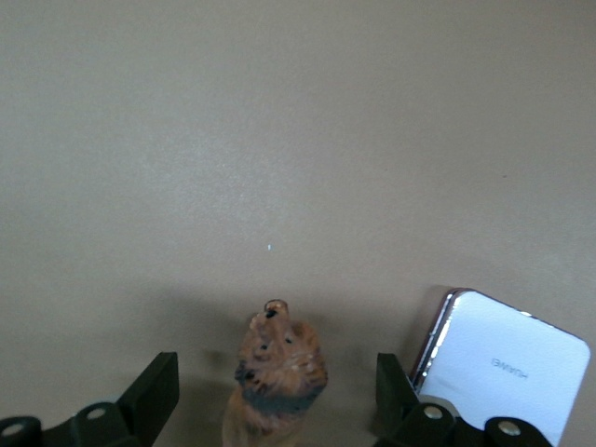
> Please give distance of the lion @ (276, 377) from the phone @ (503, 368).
13.0 cm
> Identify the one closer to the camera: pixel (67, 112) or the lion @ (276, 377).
the lion @ (276, 377)
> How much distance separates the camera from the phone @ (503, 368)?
18.3 cm
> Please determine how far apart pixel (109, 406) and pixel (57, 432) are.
1.4 cm
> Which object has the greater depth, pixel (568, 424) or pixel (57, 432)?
pixel (568, 424)
